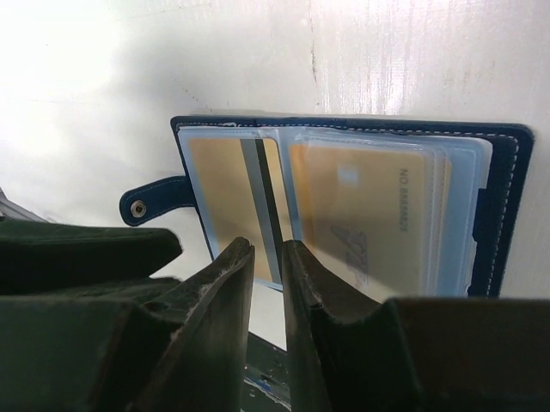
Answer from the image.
**Tell me the distance from the viewpoint to point (x=145, y=135). In inches, please. Tell me briefly.**
Point (x=145, y=135) is at a depth of 8.5 inches.

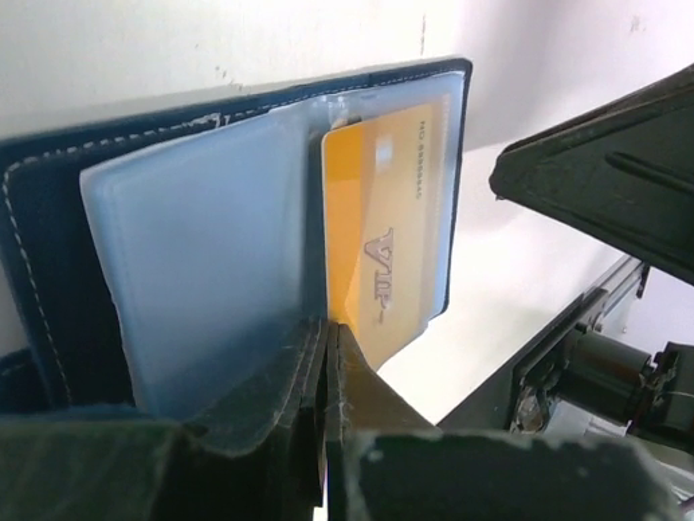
**Tell me the distance from the viewpoint to point (x=27, y=322). In inches, please. Tell me briefly.**
Point (x=27, y=322) is at a depth of 3.6 inches.

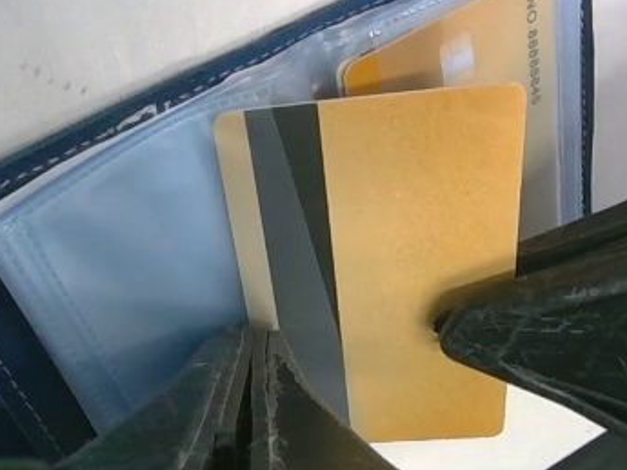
**Tell me the distance from the viewpoint to point (x=529, y=77). In inches, please. Tell me briefly.**
Point (x=529, y=77) is at a depth of 6.5 inches.

